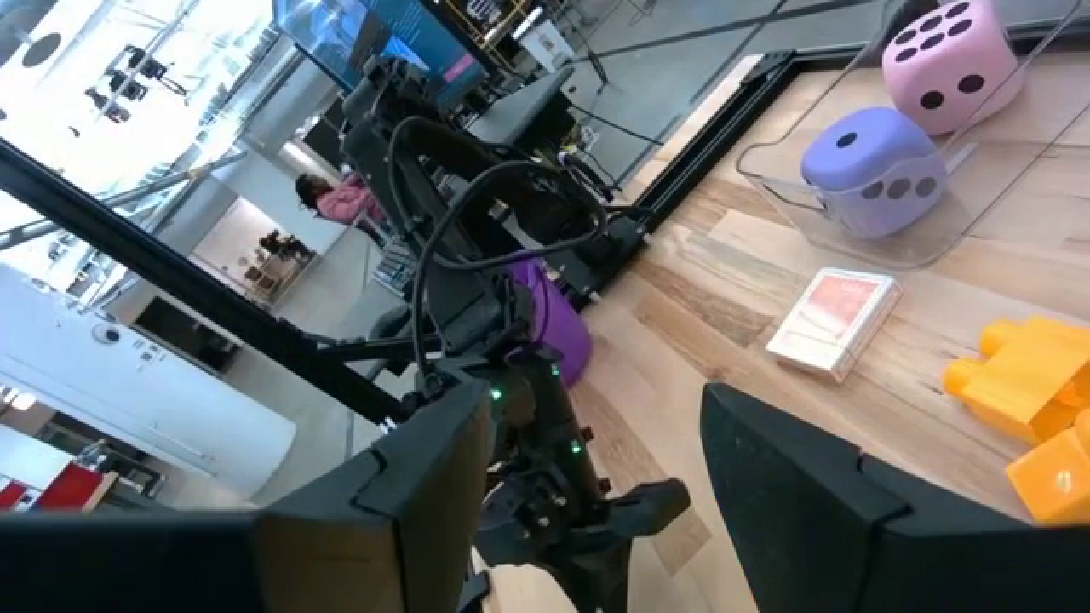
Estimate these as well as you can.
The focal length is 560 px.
width of the flat pink-white card pack at 833,319 in scene ... 69 mm
depth to the pink dotted die at 949,41 ... 445 mm
the flat pink-white card pack at 833,319 z-depth ... 441 mm
the wooden table at 733,324 compared to the purple dotted die at 872,167, nearer ... the purple dotted die
